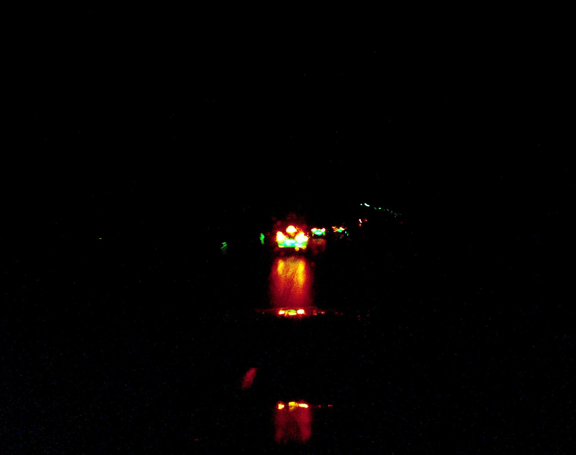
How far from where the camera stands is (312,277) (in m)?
6.32

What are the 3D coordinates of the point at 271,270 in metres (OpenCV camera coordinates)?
(-0.71, 1.52, 7.49)

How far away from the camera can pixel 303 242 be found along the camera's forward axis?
39.7ft

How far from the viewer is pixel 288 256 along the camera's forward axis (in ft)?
37.5

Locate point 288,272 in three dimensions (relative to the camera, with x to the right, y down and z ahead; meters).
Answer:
(-0.11, 1.52, 7.21)

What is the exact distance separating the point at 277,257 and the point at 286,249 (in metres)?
0.68

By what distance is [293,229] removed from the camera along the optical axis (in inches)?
483

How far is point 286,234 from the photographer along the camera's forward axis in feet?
39.3

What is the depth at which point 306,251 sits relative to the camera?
12559 millimetres

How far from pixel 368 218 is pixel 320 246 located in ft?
20.9

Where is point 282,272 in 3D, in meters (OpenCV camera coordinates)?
(-0.33, 1.52, 7.13)

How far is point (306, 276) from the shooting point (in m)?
6.69

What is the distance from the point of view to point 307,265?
28.0 feet

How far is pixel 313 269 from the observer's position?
774cm
